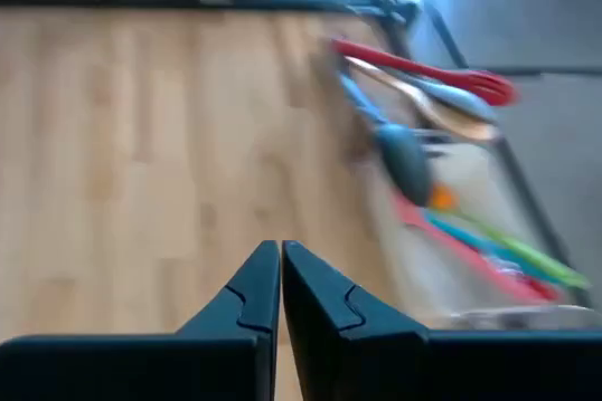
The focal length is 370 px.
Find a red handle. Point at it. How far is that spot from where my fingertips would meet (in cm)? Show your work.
Where the fingertips would meet: pixel (287, 259), depth ≈ 10.9 cm
Red handle: pixel (483, 83), depth ≈ 46.4 cm
Forward = object depth − fingertip depth = 46.4 − 10.9 = 35.5 cm
Right of the fingertips ≈ 28.7 cm
Down from the fingertips ≈ -16.5 cm
Straight-line distance = √(forward² + right² + down²) = √(35.5² + 28.7² + (-16.5)²) = 48.5 cm
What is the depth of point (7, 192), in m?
0.42
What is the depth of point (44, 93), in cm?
48.4
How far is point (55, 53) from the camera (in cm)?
51.6
